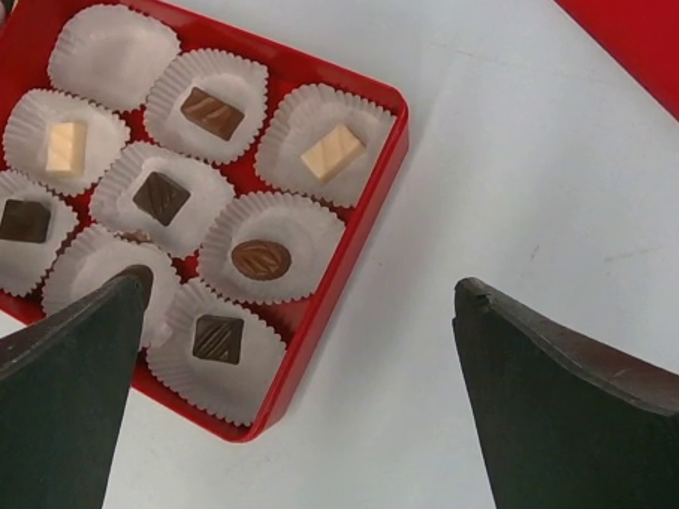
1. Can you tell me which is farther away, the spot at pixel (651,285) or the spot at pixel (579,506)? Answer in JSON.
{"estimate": "spot at pixel (651,285)"}
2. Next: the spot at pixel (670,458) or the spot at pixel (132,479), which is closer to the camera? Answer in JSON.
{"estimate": "spot at pixel (670,458)"}
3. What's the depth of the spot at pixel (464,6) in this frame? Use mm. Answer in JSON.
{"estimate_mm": 359}
